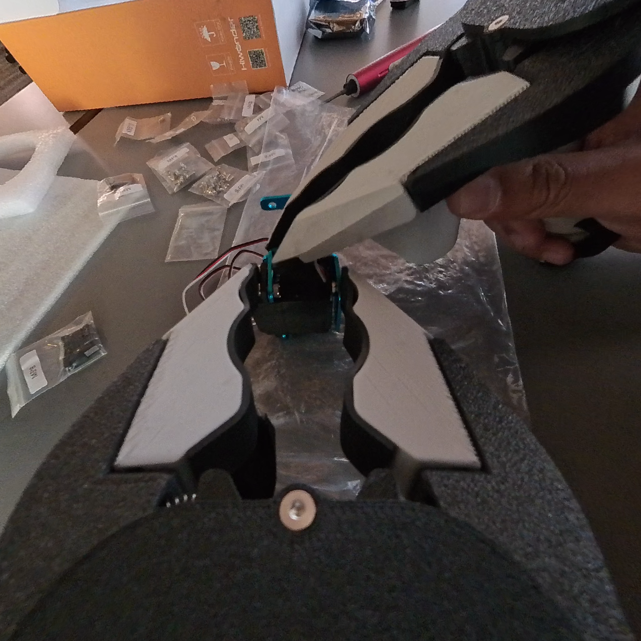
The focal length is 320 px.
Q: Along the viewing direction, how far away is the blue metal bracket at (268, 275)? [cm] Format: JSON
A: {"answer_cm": 14.1}
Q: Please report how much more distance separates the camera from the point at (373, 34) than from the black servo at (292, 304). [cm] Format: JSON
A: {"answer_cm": 20.9}
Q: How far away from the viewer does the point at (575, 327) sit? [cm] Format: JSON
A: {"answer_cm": 17.7}
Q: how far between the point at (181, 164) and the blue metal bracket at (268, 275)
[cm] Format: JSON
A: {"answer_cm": 20.1}
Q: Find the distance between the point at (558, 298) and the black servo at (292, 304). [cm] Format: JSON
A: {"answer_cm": 14.9}
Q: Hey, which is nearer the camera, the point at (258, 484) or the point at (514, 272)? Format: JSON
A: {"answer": "point at (258, 484)"}
